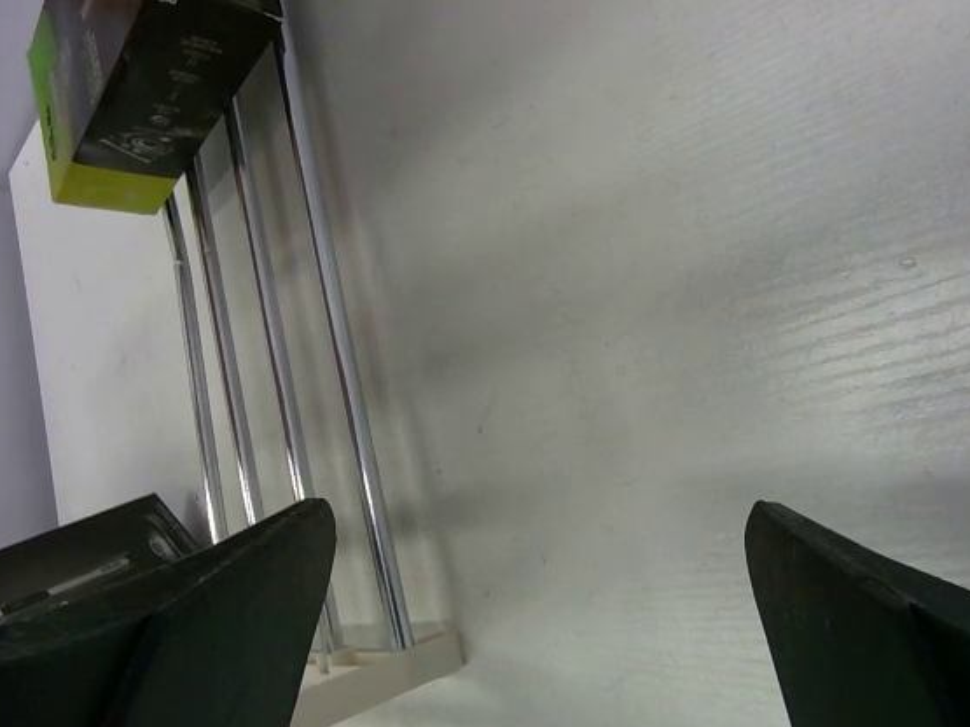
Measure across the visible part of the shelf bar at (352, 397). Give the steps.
Physical span ~ 27.5 cm
Edges: (280, 42), (403, 648)
Apparent span = sqrt((403 - 280)**2 + (648 - 42)**2) = 618 px
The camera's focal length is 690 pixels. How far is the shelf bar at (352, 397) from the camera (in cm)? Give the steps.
Distance from the camera = focal length * physical span / apparent span = 690 * 27.5 / 618 = 30.7 cm
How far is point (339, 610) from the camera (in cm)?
36.9
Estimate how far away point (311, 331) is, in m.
0.36
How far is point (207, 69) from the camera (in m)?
0.32
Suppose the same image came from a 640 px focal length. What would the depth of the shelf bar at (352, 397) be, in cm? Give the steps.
Distance from the camera = focal length * physical span / apparent span = 640 * 27.5 / 618 = 28.5 cm
